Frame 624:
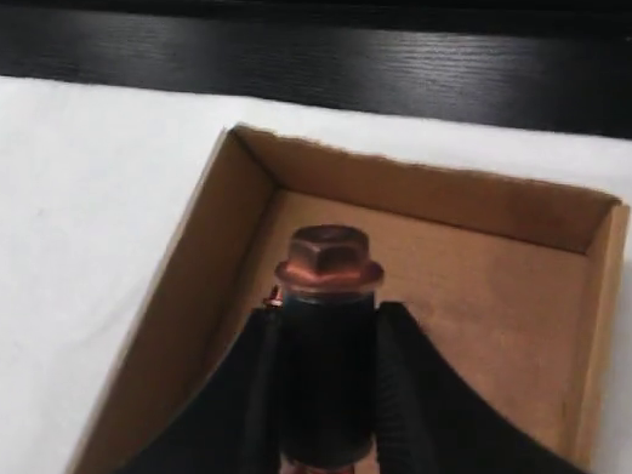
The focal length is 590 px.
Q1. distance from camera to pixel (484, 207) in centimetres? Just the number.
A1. 20.5

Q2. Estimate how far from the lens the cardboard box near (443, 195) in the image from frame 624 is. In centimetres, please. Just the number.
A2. 20.7

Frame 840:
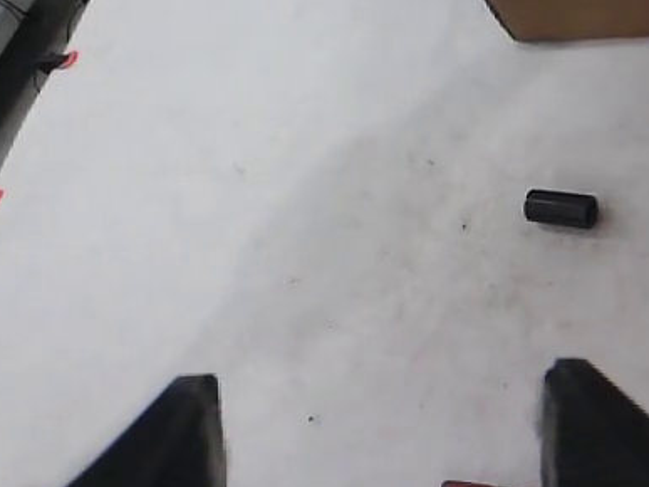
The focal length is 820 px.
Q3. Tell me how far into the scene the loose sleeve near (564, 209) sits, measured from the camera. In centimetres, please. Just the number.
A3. 41.7

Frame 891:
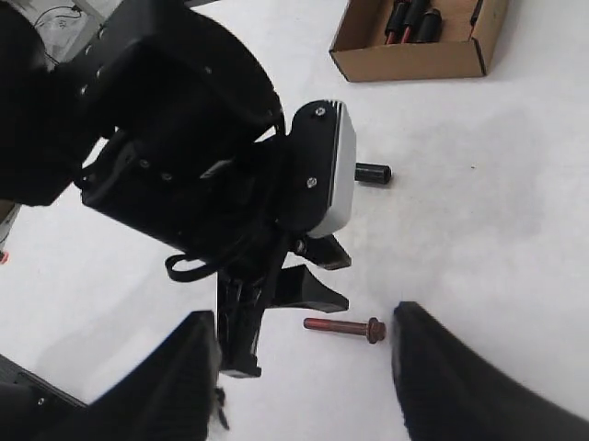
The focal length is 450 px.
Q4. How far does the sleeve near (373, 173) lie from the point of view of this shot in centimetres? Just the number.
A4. 42.0

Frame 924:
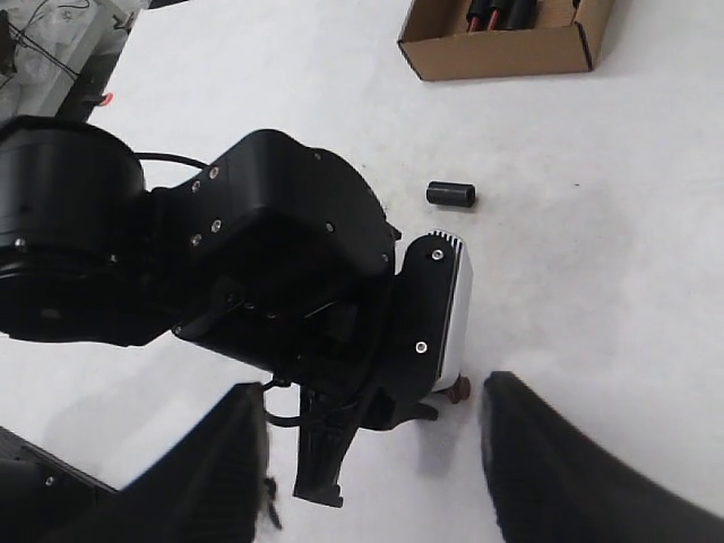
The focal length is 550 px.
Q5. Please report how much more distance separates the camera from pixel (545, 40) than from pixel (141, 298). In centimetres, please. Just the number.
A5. 19.9

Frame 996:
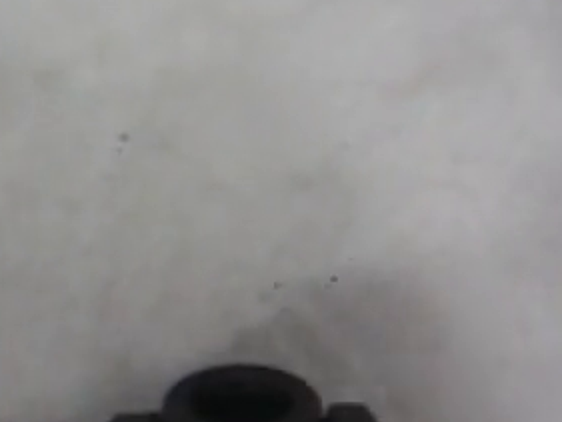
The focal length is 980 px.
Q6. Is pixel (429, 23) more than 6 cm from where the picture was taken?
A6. Yes.

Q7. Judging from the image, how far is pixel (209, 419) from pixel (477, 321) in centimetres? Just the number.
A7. 4.1

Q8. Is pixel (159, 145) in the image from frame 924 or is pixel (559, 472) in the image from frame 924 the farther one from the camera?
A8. pixel (159, 145) in the image from frame 924

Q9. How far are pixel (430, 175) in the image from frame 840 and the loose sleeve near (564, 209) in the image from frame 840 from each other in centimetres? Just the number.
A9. 10.3

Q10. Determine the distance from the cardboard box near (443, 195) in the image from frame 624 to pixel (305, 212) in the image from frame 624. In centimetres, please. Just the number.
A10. 6.1

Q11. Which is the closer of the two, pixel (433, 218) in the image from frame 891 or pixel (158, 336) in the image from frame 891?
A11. pixel (433, 218) in the image from frame 891

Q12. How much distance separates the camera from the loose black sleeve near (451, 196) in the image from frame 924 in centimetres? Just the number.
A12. 41.8

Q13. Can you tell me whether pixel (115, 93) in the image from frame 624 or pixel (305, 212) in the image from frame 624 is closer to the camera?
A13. pixel (305, 212) in the image from frame 624

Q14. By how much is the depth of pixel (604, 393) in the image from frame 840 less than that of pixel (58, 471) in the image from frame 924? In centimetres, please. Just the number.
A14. 40.9

